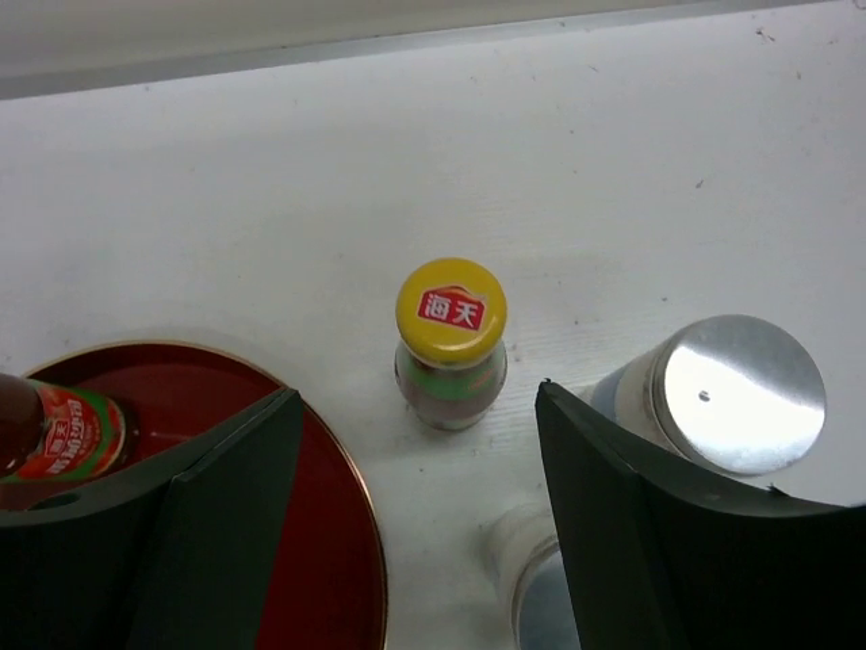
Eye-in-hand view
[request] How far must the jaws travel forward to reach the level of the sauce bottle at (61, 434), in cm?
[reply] 5.2 cm.
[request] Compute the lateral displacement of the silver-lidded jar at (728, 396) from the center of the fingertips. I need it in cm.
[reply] Right: 10.9 cm.
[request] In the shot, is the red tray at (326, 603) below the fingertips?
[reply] Yes.
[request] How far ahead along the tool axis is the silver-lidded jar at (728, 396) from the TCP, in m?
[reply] 0.021 m.
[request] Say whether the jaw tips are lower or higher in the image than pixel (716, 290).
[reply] Lower.
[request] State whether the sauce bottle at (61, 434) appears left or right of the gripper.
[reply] Left.
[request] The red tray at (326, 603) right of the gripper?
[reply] No.
